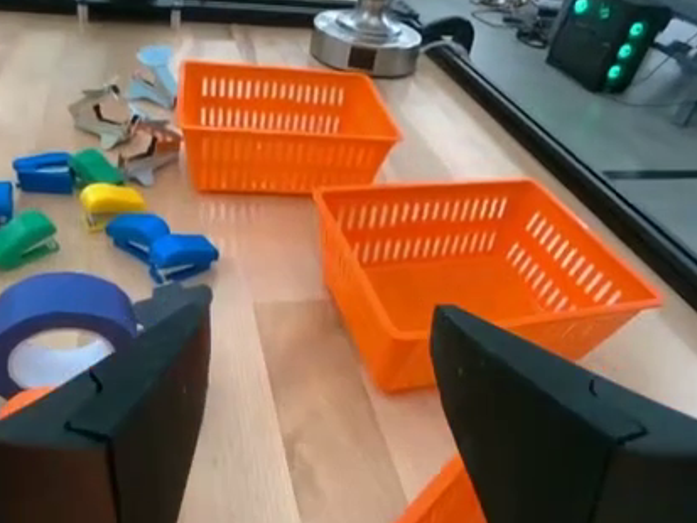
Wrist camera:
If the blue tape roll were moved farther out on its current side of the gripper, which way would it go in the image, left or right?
Left.
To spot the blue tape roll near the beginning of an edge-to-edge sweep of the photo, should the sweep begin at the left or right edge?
Left.
